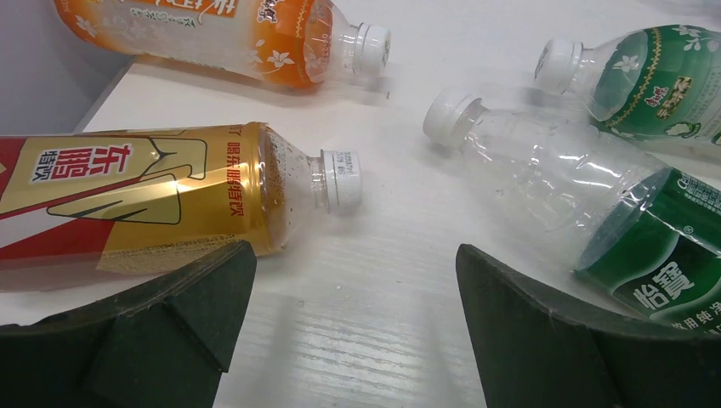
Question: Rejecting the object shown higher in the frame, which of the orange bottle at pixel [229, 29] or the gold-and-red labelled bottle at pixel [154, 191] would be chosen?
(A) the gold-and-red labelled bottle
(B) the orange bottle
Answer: A

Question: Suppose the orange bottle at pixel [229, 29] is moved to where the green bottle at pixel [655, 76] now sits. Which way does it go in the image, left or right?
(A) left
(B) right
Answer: B

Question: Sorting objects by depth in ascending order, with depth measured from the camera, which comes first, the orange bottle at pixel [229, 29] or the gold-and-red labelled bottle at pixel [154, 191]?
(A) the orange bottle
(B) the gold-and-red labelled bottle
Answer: B

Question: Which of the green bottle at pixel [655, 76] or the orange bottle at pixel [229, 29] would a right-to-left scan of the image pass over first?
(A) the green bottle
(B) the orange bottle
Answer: A

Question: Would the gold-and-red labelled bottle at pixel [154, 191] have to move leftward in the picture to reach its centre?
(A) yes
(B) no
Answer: B

